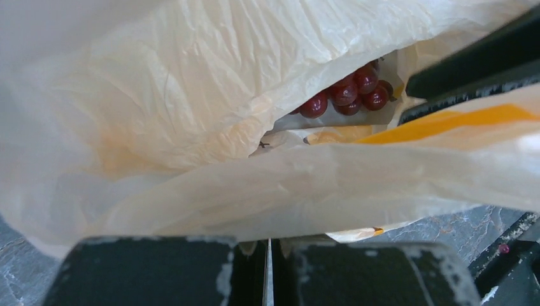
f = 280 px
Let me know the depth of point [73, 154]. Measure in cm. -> ~13.0 centimetres
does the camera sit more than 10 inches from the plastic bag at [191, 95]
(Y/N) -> N
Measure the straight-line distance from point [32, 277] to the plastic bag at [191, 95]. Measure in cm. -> ~13.7 centimetres
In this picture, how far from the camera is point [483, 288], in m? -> ~0.260 metres
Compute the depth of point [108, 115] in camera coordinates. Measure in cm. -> ~12.9 centimetres
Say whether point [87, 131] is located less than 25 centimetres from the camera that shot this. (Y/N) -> Y
